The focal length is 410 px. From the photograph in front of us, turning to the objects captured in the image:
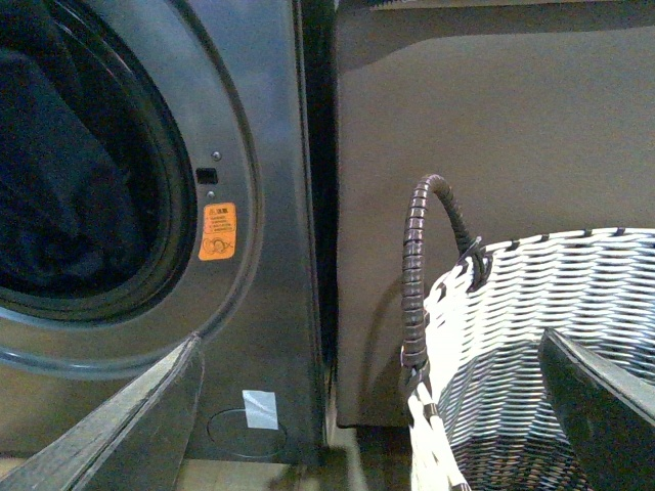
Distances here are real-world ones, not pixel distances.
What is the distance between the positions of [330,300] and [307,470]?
0.279 metres

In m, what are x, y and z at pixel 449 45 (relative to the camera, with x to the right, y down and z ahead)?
(0.091, -0.153, 0.302)

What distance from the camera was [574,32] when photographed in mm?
292

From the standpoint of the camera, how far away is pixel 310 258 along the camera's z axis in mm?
396

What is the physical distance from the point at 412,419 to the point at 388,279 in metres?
0.244

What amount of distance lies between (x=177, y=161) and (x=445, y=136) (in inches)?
8.97

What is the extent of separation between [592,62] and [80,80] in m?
0.399

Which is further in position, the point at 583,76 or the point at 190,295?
the point at 190,295

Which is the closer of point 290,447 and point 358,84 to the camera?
point 358,84

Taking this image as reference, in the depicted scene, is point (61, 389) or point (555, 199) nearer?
point (555, 199)

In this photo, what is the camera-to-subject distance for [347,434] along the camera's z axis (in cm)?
59.9

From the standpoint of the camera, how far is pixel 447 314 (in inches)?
10.93

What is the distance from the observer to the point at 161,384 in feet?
0.254

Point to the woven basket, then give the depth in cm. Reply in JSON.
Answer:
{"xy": [532, 308], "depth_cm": 37.0}

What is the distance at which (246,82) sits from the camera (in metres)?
0.307

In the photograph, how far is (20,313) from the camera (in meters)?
0.467

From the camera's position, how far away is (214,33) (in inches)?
11.44

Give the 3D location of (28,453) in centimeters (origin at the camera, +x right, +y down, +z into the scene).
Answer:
(-44.4, 30.1, 59.8)
